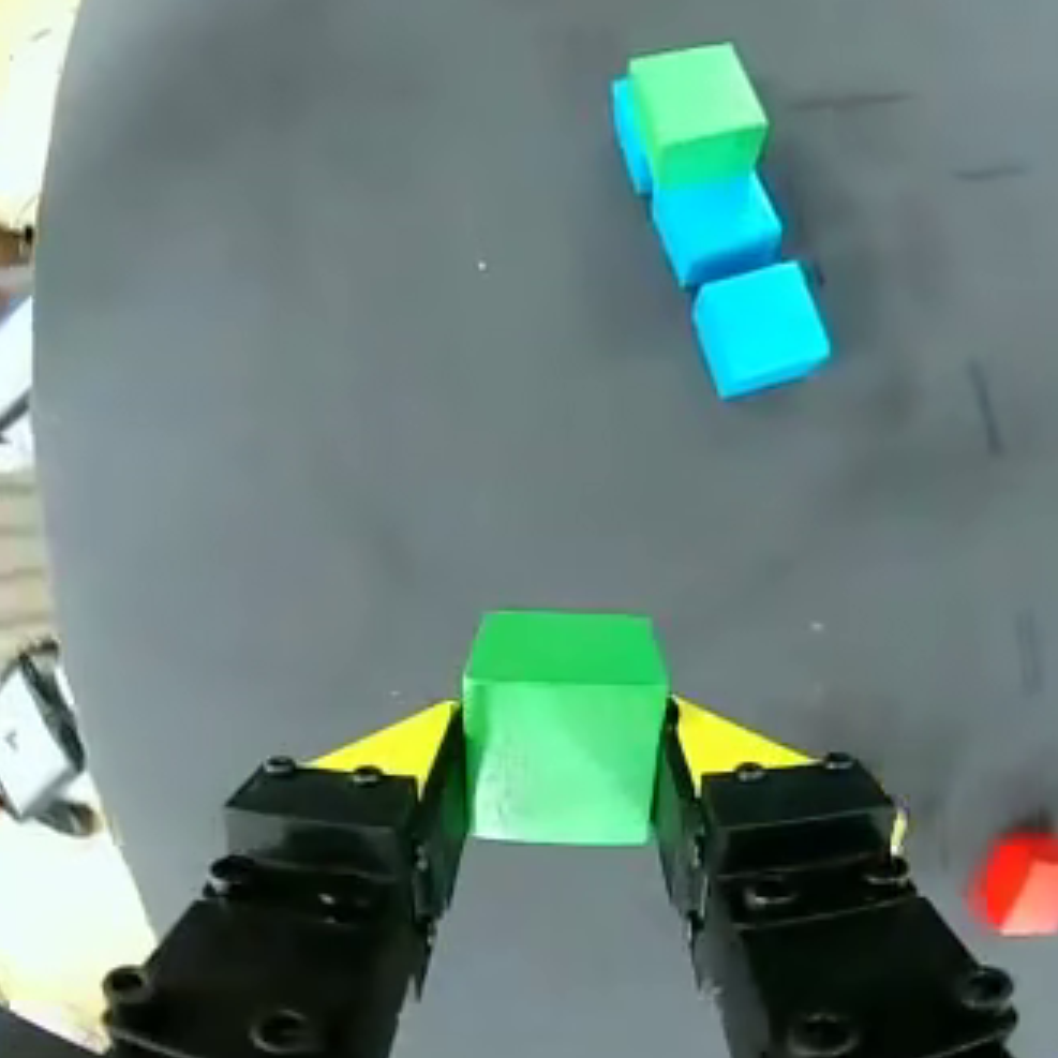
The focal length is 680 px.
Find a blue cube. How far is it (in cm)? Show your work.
Position in the image: (760, 326)
Edges: (741, 273), (778, 383)
Size in pixels = √((778 - 741)² + (383 - 273)²) = 116 px
True size ≈ 3.3 cm
Distance = focal length · true size / size in pixels = 680 · 3.3 / 116 = 19.3 cm
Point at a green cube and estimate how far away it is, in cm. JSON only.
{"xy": [567, 693], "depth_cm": 9.5}
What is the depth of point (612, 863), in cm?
20.5
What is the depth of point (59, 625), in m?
0.231
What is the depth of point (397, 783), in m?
0.079
